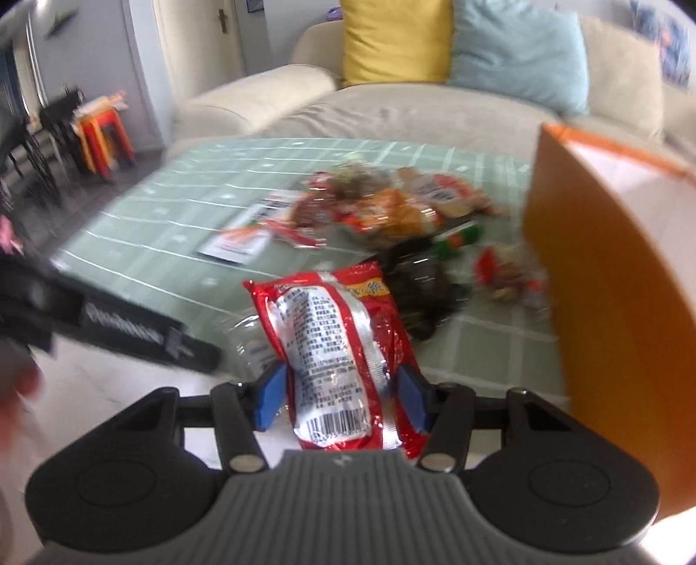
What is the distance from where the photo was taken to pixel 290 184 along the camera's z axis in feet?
1.353

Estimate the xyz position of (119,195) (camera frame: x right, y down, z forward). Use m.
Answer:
(-1.455, -0.632, 1.684)

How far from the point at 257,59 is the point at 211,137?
224.7 centimetres

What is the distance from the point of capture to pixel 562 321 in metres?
0.193

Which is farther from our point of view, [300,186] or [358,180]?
[300,186]

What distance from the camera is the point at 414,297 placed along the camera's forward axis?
0.229 m

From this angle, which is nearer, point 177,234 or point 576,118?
point 177,234

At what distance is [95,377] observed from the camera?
215 millimetres

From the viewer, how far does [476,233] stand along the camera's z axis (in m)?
0.277

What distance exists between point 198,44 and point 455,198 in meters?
2.729

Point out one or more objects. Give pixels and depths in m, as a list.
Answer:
- beige sofa (391, 104): 0.653 m
- dark packet (422, 282): 0.233 m
- small green packet (459, 237): 0.269 m

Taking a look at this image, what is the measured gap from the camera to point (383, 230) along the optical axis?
26.0 centimetres

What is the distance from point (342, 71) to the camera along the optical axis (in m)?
1.006

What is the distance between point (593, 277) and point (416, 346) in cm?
12.7

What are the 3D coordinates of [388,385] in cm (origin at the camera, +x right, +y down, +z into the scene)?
(1.8, 3.8, 12.9)

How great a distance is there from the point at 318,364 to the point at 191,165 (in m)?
0.563

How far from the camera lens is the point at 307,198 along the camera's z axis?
34.9cm

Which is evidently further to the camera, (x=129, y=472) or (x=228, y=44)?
(x=228, y=44)
